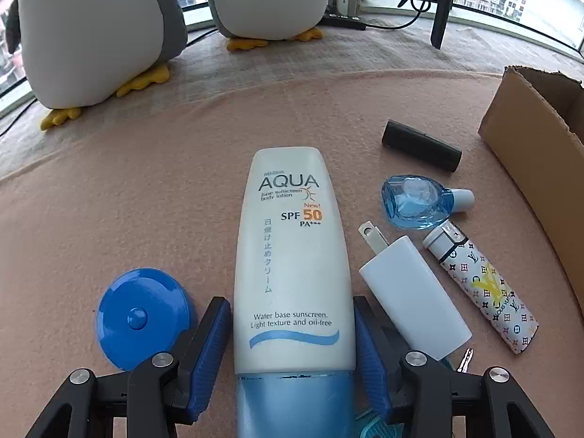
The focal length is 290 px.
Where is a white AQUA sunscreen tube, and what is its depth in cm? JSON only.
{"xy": [293, 294], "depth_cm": 9.9}
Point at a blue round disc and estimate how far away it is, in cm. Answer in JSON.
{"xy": [146, 309], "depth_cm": 11.1}
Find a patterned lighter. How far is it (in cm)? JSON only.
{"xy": [459, 256], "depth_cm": 12.4}
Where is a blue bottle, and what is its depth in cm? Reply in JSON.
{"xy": [417, 202], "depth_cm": 13.5}
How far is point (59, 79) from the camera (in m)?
0.177
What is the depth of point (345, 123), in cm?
18.4
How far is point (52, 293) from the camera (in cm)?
12.6
